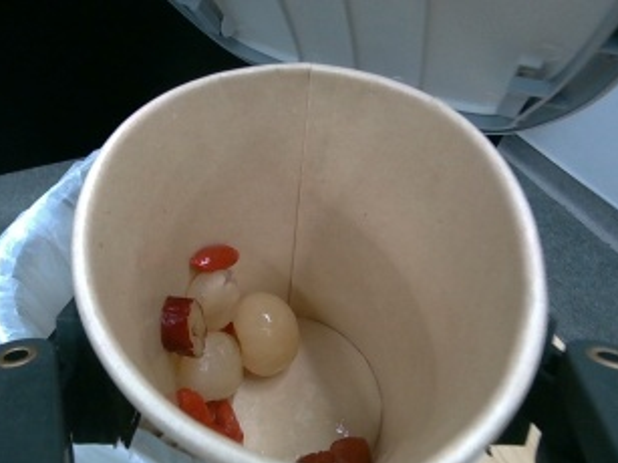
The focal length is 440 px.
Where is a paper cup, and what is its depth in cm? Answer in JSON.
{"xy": [298, 162], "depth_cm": 13.2}
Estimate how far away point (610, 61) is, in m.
0.13
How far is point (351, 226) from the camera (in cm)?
14.1
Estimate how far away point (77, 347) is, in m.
0.07
